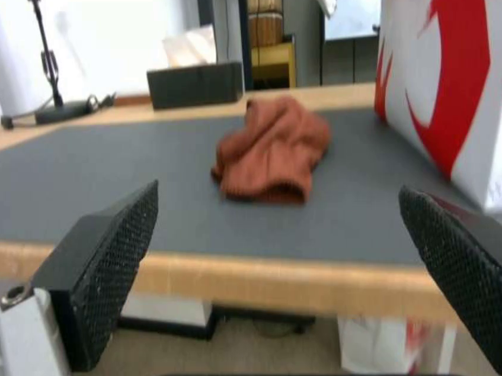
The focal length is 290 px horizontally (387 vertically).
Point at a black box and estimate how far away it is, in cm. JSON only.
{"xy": [205, 84], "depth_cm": 72.0}
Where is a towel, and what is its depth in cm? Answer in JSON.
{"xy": [267, 160], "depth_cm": 28.7}
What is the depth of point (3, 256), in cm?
25.7
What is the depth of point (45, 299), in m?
0.07
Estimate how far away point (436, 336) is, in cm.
86.8
